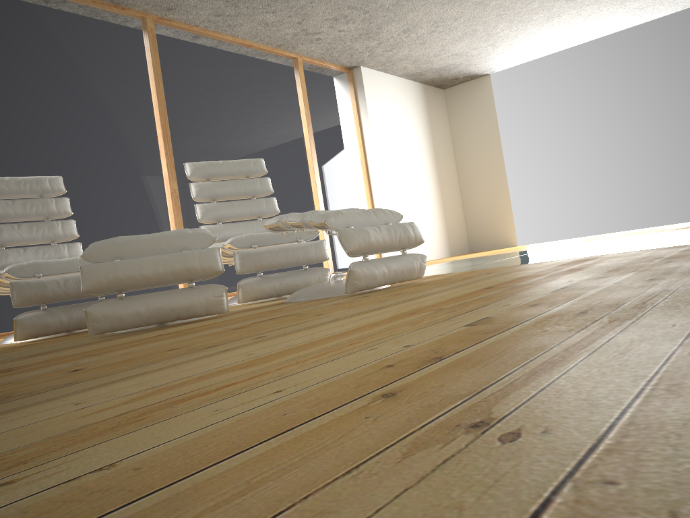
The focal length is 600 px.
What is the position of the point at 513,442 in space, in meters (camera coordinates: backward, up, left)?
(-0.45, -0.15, -0.13)

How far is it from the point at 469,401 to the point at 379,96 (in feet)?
23.3

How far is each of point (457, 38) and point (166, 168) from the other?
3697 mm

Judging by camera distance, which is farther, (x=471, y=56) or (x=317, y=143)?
(x=471, y=56)

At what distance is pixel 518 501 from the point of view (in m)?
0.35

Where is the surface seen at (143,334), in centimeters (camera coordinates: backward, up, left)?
(-221, -35, 75)

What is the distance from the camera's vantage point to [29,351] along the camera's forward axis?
223 cm

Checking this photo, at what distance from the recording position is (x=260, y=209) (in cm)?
401

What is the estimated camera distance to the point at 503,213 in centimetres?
842

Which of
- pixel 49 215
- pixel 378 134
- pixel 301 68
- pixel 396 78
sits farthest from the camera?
pixel 396 78

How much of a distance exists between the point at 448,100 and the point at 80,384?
326 inches

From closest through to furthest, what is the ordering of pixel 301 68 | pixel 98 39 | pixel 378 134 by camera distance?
1. pixel 98 39
2. pixel 301 68
3. pixel 378 134

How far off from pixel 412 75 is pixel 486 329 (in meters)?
7.29

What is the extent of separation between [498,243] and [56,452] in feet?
27.1

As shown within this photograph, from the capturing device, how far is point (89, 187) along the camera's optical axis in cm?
438

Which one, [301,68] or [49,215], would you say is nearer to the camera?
[49,215]

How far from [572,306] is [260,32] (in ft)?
17.0

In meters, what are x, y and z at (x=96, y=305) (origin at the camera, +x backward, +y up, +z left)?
(-2.40, -0.26, 1.00)

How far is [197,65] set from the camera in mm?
5363

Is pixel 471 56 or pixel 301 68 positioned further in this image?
pixel 471 56

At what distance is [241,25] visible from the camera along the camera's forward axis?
5.52 m

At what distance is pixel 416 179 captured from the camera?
25.7ft

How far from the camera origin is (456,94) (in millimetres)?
8737
